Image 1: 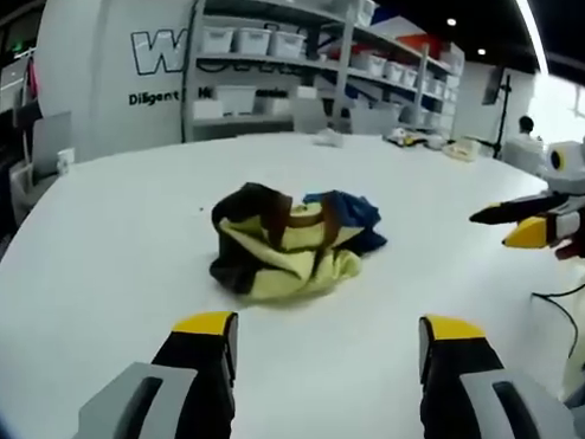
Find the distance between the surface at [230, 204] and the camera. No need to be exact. 29 centimeters
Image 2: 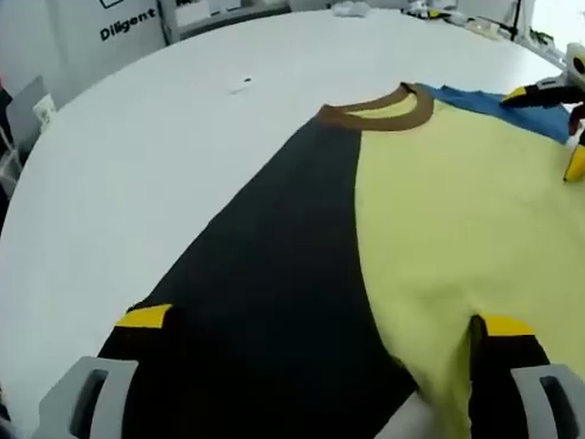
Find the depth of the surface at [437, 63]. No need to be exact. 33 centimeters
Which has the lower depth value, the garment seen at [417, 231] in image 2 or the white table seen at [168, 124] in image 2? The garment
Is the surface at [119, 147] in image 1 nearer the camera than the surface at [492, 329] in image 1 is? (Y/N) N
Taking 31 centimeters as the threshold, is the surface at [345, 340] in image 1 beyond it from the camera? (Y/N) N
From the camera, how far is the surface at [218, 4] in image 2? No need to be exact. 142 centimeters
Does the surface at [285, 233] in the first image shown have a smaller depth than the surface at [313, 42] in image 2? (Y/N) Y
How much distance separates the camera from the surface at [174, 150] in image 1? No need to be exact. 81 centimeters
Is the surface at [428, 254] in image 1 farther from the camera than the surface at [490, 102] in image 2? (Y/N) Y
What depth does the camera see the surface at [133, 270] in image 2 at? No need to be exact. 14 centimeters
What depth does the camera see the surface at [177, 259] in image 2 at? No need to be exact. 14 centimeters
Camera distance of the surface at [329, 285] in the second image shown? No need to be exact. 13 centimeters
